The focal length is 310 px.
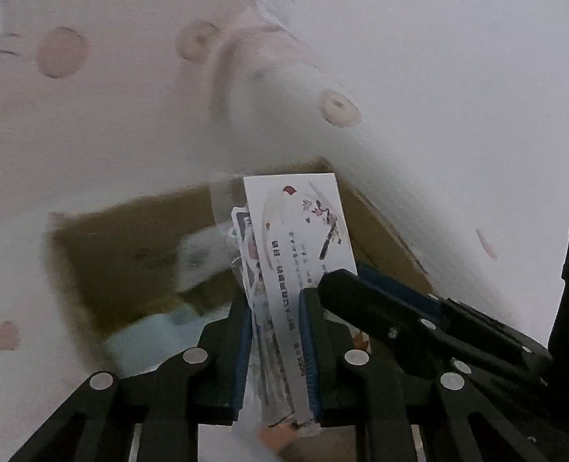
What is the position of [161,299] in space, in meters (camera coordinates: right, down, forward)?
(-0.122, 0.069, 0.292)

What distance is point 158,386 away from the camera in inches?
2.88

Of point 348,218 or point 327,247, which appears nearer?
point 327,247

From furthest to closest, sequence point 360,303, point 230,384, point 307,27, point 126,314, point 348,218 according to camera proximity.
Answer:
point 307,27
point 348,218
point 126,314
point 360,303
point 230,384

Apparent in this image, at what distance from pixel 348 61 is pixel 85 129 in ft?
1.36

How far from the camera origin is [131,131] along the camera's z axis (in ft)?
1.36

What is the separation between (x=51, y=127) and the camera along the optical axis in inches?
11.93

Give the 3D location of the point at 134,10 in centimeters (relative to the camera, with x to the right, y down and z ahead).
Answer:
(-19.5, -28.2, 29.8)

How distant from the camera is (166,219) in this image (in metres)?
0.22

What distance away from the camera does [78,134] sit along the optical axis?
0.34 meters

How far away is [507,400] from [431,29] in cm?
52.2

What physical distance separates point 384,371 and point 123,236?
182 millimetres

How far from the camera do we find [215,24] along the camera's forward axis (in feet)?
1.31

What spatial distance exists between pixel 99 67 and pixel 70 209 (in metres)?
0.19

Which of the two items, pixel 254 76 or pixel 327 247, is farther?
pixel 254 76

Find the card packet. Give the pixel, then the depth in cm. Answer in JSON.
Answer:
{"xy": [294, 235], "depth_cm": 13.8}

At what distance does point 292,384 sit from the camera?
5.05 inches

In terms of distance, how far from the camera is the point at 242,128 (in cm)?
44.4
